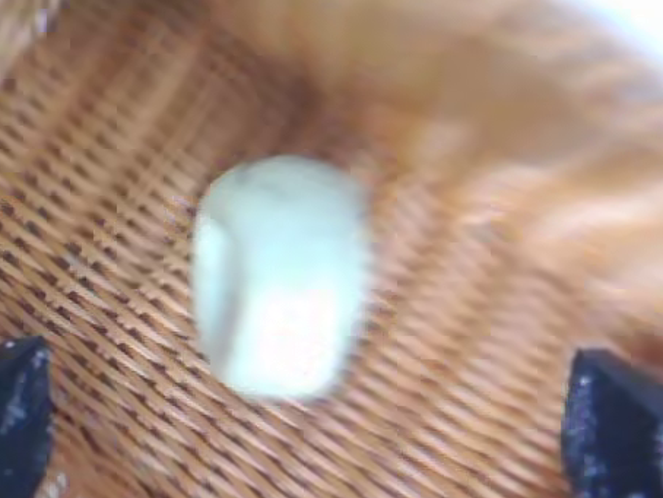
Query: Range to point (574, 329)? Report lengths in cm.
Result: 31.3 centimetres.
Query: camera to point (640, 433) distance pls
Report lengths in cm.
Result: 10.2 centimetres.
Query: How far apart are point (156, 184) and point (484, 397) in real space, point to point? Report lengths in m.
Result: 0.156 metres.
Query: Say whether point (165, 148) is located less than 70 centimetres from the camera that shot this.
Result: Yes.
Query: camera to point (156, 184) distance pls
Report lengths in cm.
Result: 29.9 centimetres.
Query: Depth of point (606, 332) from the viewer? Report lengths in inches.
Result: 12.3 inches.
